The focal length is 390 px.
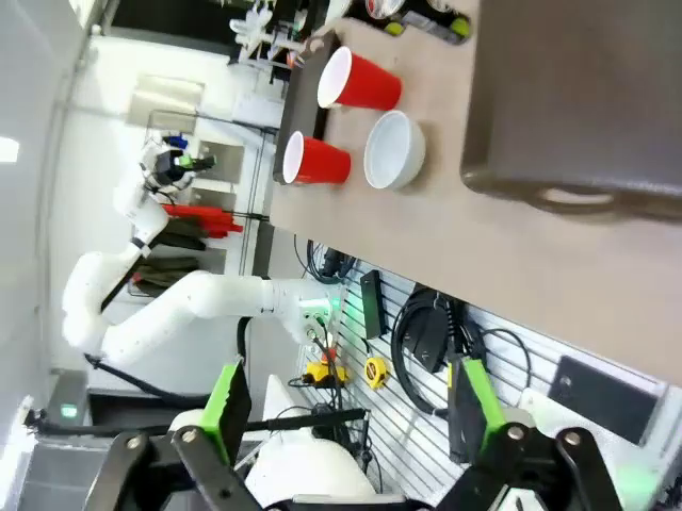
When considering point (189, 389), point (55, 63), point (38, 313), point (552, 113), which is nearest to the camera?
point (552, 113)

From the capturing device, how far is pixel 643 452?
1.031 ft

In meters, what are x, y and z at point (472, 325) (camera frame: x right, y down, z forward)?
(0.205, 0.100, 0.603)

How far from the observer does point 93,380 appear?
147.63 inches

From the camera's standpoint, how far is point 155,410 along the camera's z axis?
388.9cm

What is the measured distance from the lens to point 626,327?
0.260 metres

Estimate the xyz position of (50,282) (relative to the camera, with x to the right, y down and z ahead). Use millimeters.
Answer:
(-3314, 211, 3445)

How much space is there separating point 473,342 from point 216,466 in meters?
0.560

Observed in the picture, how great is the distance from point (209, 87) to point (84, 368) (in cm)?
356.1

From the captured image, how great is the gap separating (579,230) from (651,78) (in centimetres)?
16.1

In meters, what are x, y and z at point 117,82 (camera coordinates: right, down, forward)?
(-2.508, -1.989, 3.400)

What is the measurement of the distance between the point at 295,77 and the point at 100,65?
3790mm

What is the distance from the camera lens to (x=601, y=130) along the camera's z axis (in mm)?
284

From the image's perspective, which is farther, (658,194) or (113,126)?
(113,126)

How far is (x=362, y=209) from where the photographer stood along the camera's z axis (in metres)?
0.668

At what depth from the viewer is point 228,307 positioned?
34.91 inches

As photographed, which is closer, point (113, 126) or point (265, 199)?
point (113, 126)

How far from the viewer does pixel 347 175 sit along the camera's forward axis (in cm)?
72.9

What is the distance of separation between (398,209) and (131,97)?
4.177m

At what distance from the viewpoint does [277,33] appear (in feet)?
9.224

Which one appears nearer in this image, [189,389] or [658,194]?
[658,194]

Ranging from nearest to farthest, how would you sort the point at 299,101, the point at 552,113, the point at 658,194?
1. the point at 658,194
2. the point at 552,113
3. the point at 299,101

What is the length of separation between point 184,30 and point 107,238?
252.3cm
